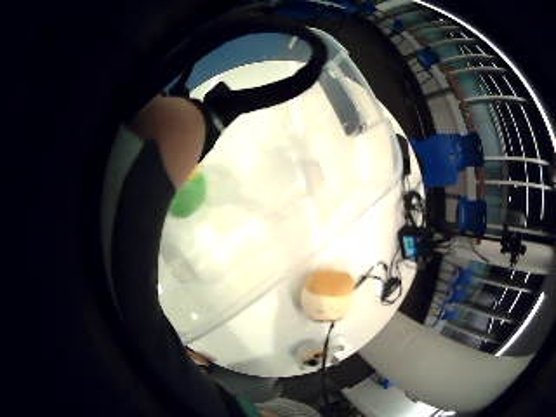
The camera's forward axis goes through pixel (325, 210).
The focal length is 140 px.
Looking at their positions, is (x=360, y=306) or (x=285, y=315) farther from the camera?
(x=360, y=306)

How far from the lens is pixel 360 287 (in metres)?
0.370

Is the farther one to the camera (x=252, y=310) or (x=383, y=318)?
(x=383, y=318)

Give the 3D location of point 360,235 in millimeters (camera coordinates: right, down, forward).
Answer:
(89, 65, 356)

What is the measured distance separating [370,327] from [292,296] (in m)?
0.393

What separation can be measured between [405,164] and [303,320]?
553mm

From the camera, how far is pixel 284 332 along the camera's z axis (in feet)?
0.826

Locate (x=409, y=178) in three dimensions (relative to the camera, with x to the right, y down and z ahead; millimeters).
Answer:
(312, -120, 468)

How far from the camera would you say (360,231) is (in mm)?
356

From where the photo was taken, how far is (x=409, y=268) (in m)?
0.493

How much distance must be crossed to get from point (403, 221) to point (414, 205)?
0.226 ft

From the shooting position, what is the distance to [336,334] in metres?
0.337

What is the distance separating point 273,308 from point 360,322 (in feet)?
1.058

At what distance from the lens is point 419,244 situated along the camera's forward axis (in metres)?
0.384

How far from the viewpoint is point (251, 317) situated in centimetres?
21.8

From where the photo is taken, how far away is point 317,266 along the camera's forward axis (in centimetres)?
29.9

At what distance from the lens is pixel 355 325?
37.2 cm

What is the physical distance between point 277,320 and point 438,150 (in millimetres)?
1212

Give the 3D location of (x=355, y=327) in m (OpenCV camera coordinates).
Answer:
(0.101, 0.405, 0.373)

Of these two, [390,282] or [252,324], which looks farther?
[390,282]

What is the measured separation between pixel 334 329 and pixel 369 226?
333mm
